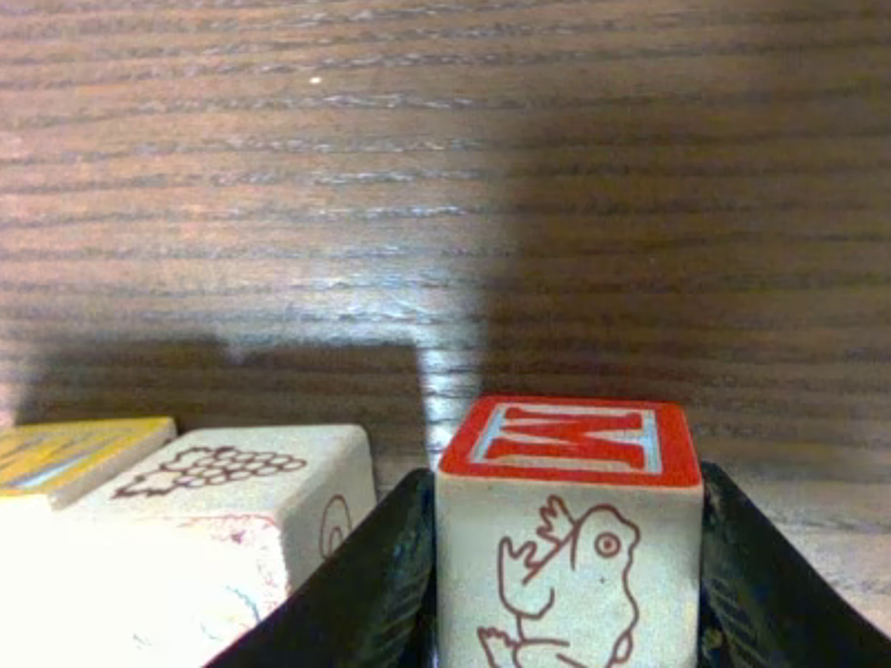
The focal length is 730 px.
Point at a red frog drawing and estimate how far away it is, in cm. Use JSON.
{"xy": [566, 597], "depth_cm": 7.9}
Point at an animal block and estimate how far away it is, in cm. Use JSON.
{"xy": [571, 479], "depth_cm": 8.1}
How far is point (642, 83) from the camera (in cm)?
10.2
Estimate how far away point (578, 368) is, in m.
0.11
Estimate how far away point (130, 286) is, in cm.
11.2
